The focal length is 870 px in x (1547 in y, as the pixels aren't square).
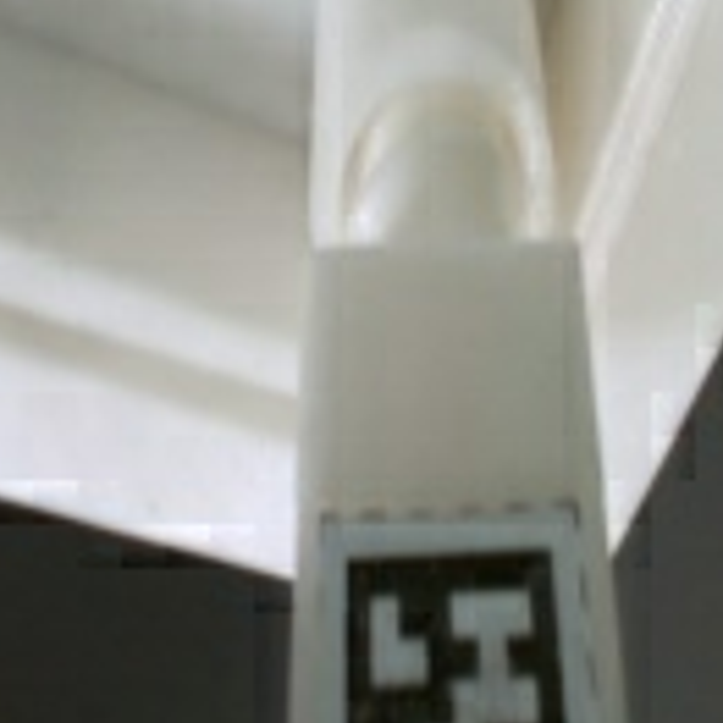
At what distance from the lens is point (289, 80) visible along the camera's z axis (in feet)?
0.460

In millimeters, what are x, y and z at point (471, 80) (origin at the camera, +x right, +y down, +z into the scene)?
(13, -19, 103)

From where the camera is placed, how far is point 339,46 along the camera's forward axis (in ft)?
0.382

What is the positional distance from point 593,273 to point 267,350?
0.048 m

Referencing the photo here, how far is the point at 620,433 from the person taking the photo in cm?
13.6

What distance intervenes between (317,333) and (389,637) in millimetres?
19

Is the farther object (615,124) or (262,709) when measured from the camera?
(262,709)

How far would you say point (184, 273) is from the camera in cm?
12.8

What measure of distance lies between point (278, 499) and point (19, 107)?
2.03 inches

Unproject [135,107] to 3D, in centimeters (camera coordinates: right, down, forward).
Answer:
(-3.5, -2.2, 13.8)

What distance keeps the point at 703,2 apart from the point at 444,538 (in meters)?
0.054

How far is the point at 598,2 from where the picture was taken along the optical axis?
119 mm

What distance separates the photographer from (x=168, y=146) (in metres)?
0.137

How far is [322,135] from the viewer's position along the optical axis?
4.61 inches

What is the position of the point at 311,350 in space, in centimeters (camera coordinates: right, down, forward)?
(-0.5, -0.1, 8.3)

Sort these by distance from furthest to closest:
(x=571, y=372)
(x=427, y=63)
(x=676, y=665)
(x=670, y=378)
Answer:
(x=676, y=665)
(x=670, y=378)
(x=427, y=63)
(x=571, y=372)

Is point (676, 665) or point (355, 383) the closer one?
point (355, 383)

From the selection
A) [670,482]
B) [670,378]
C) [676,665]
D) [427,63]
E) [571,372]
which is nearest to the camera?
[571,372]

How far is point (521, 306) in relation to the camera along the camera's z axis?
0.272 feet

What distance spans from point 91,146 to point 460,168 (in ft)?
0.204

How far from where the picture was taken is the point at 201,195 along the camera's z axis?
0.135 meters

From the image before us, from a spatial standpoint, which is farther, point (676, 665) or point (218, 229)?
point (676, 665)
